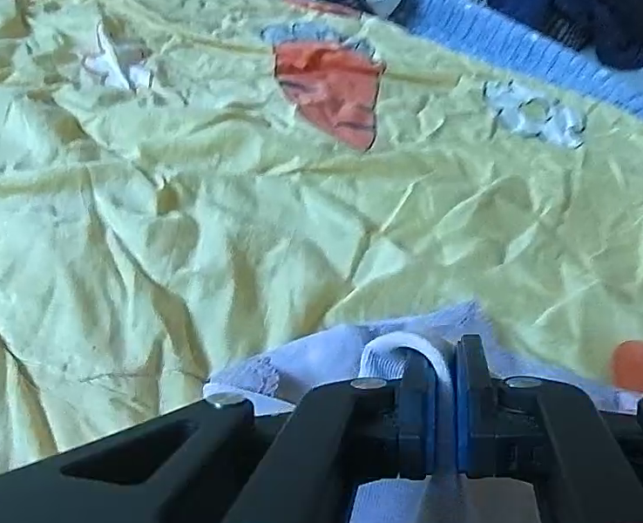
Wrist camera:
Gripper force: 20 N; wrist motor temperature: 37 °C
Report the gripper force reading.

The gripper force reading is 20 N.

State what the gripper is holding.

A piece of white cloth.

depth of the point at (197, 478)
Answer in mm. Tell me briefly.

The distance from the camera to the point at (197, 478) is 78 mm.

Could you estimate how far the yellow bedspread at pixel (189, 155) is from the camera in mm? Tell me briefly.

The camera sees the yellow bedspread at pixel (189, 155) at a depth of 342 mm.

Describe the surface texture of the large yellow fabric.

The yellow fabric is covered in wrinkles and creases.

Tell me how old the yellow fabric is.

I can't tell the age of the yellow fabric from this photo.

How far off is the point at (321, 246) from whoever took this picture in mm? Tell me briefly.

The point at (321, 246) is at a depth of 316 mm.

